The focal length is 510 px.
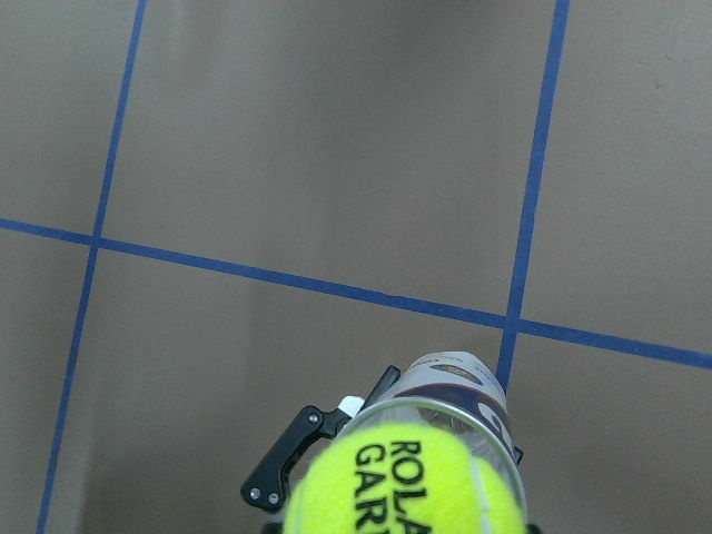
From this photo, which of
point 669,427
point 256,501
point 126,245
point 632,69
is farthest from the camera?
point 126,245

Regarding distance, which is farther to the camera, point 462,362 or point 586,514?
point 586,514

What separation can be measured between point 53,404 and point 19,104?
32.6 centimetres

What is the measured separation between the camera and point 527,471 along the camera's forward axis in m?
0.375

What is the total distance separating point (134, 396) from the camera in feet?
1.594

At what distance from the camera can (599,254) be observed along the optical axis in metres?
0.371

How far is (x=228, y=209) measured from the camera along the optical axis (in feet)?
1.539

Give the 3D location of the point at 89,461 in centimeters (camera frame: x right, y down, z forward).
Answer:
(-25.9, 19.0, 49.6)

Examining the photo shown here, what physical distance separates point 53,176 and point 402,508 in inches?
22.25

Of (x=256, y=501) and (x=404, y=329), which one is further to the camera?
(x=404, y=329)

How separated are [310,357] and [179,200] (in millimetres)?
197

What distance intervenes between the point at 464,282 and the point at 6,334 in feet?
1.575

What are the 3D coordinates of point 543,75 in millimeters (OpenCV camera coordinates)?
(143, -145, 392)

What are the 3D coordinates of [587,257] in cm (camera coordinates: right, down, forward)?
(16.9, -0.5, 37.4)

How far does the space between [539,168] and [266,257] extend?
0.237 metres

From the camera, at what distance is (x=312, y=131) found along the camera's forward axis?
449 millimetres

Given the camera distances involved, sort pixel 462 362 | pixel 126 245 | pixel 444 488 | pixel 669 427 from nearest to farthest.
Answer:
pixel 444 488 < pixel 462 362 < pixel 669 427 < pixel 126 245

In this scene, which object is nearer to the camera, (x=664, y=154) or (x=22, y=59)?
(x=664, y=154)

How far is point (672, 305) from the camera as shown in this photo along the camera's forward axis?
355 millimetres

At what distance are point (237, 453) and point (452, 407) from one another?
12.37 inches

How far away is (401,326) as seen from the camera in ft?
1.351

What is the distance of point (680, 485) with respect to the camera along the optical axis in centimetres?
34.5

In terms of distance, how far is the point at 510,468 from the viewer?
7.26 inches
